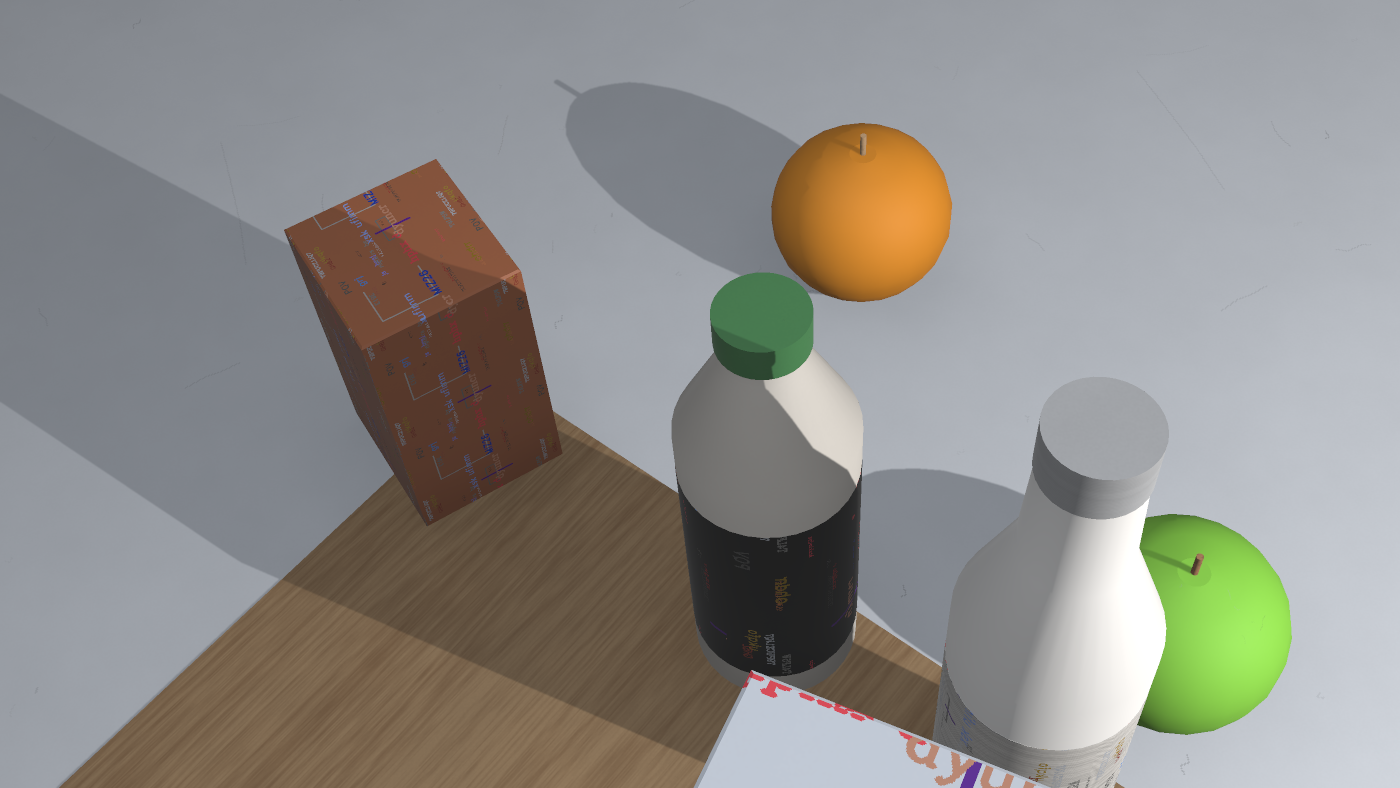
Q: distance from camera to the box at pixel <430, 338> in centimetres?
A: 57.1
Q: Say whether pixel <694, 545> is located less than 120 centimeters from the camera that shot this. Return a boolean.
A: true
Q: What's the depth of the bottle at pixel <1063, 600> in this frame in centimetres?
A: 41.5
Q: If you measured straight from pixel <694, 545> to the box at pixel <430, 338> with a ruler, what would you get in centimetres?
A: 12.2
